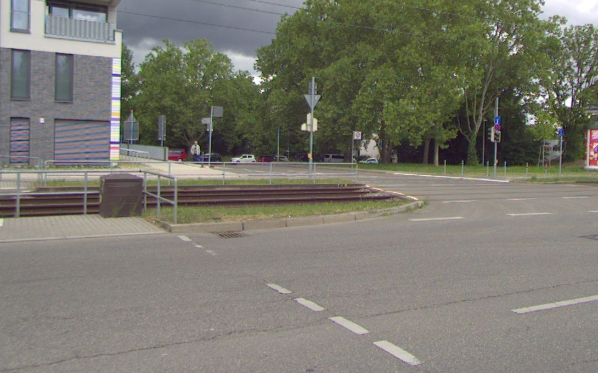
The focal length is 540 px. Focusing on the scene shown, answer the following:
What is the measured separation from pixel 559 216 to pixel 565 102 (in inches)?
1921

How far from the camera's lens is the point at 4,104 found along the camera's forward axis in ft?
91.1

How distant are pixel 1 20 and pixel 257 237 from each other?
2489cm

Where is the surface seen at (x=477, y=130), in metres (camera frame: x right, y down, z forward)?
(20.22, -6.12, 60.51)

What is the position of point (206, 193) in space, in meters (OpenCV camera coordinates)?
(-3.04, 0.18, 17.91)

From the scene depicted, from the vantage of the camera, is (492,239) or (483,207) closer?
(492,239)

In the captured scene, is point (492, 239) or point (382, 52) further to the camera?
point (382, 52)

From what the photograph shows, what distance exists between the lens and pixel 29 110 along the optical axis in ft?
93.0

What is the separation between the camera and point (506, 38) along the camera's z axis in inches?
2222

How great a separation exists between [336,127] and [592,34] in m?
29.6

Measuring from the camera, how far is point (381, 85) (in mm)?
43002

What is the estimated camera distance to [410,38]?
41.3 m

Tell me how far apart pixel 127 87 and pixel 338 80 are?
138 feet

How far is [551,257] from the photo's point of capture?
763 cm

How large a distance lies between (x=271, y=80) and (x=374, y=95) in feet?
73.8

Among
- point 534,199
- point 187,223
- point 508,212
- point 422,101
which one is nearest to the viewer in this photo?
point 187,223

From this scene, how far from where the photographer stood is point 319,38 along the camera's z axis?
55.2 metres

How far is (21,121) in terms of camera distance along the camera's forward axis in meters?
28.4

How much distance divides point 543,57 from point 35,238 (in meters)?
51.4

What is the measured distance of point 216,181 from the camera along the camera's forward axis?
2023 centimetres

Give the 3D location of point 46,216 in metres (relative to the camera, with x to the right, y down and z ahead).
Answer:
(-4.89, 0.55, 10.68)

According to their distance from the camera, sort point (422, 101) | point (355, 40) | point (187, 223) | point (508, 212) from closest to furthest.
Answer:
point (187, 223) → point (508, 212) → point (422, 101) → point (355, 40)

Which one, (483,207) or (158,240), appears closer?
(158,240)
